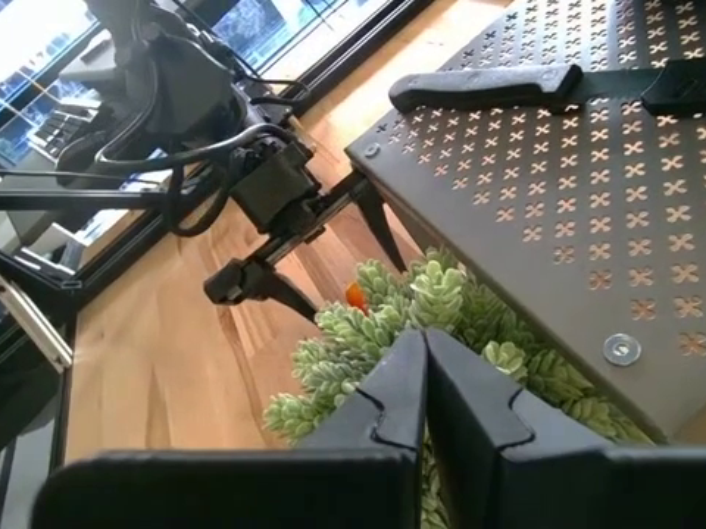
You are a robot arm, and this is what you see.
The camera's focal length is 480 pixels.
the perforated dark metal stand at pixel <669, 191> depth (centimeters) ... 14.6
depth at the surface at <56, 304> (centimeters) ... 68.2
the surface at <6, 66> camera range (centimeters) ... 302.7
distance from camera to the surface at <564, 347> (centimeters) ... 13.8
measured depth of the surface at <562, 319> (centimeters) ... 14.1
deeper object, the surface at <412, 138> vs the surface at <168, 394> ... surface at <168, 394>
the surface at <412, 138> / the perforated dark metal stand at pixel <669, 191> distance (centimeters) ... 12.9
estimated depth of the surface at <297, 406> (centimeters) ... 18.6
